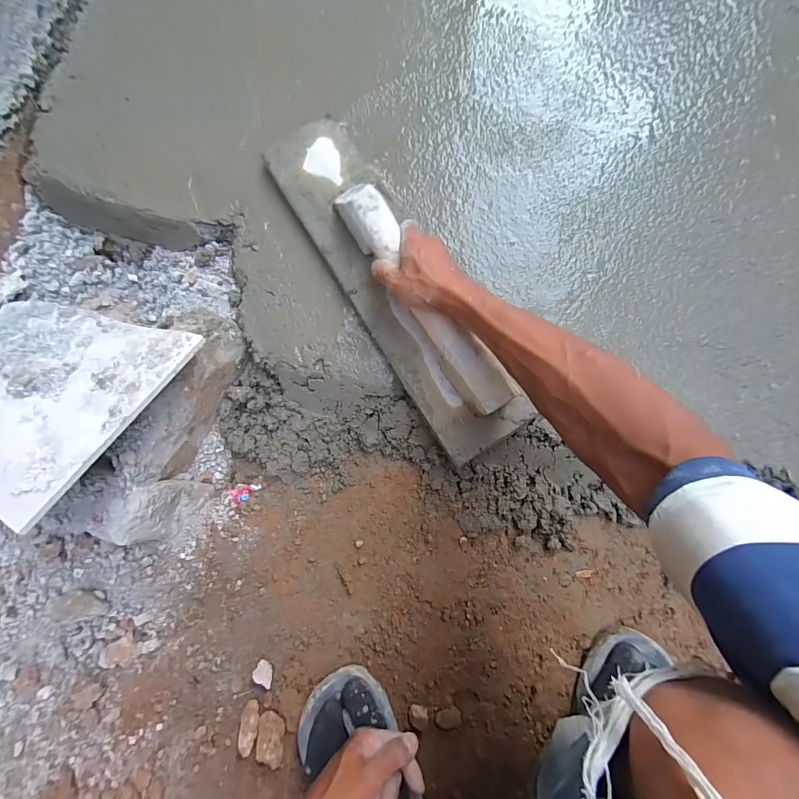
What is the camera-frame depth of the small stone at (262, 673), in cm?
49.0
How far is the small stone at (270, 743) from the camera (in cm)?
47.0
